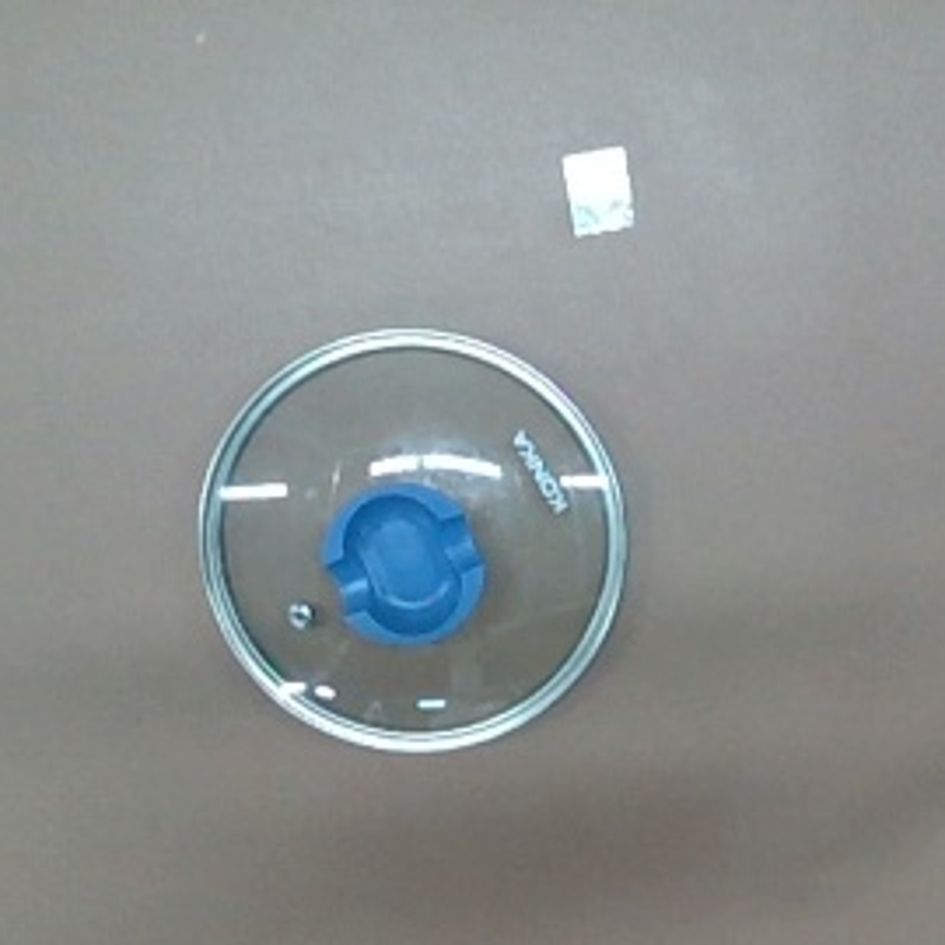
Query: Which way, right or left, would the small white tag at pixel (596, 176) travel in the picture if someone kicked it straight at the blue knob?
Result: left
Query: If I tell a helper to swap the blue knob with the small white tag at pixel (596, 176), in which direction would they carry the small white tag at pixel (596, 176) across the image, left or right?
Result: left
